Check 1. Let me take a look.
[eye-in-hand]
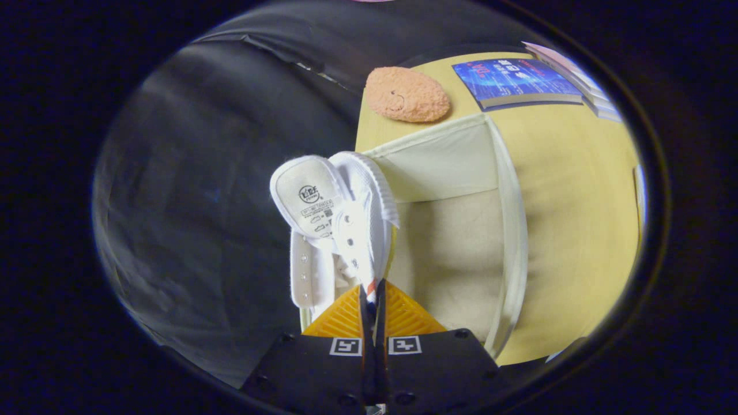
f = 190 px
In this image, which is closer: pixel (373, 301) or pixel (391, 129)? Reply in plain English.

Comparing pixel (373, 301) and pixel (391, 129), the smaller distance from the camera belongs to pixel (373, 301).

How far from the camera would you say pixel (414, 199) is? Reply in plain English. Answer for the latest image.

In camera coordinates, pixel (414, 199) has a depth of 31 centimeters.

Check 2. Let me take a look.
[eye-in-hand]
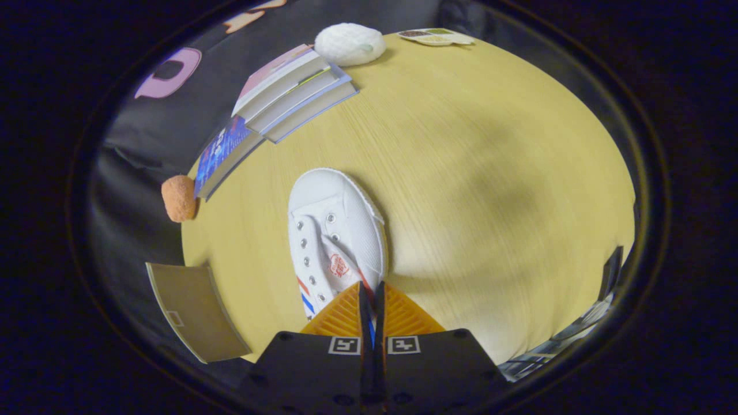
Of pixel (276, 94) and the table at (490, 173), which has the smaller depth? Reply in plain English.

In the depth comparison of pixel (276, 94) and the table at (490, 173), the closer one is the table at (490, 173).

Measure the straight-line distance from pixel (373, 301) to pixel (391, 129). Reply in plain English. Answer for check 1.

The actual distance between pixel (373, 301) and pixel (391, 129) is close to 40 centimeters.

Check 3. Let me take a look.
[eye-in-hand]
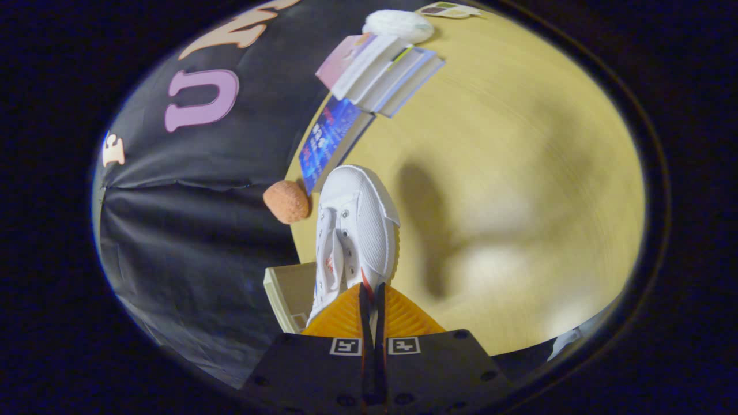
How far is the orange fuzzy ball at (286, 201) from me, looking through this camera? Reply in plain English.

The camera's distance to the orange fuzzy ball at (286, 201) comes out to 50 centimeters.

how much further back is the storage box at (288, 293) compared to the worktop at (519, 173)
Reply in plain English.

The depth of the storage box at (288, 293) exceeds that of the worktop at (519, 173) by 13 centimeters.

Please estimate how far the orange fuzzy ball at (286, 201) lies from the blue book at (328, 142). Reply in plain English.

The distance from the orange fuzzy ball at (286, 201) to the blue book at (328, 142) is 23 centimeters.

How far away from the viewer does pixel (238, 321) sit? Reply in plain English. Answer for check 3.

In camera coordinates, pixel (238, 321) has a depth of 45 centimeters.

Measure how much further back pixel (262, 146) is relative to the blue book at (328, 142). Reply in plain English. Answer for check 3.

Compared with the blue book at (328, 142), pixel (262, 146) is farther from the lens by 27 centimeters.

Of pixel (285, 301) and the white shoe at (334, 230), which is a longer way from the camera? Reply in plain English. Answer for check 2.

Of pixel (285, 301) and the white shoe at (334, 230), the one with the larger depth is pixel (285, 301).

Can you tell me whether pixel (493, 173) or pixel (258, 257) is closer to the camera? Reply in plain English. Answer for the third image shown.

Weighing pixel (493, 173) against pixel (258, 257) for camera distance, the nearer is pixel (493, 173).

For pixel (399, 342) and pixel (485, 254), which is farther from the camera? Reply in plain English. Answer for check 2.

Seen from the camera, of pixel (399, 342) and pixel (485, 254) the further one is pixel (485, 254).

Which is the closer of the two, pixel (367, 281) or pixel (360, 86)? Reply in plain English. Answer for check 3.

Between pixel (367, 281) and pixel (360, 86), the one closer to the camera is pixel (367, 281).

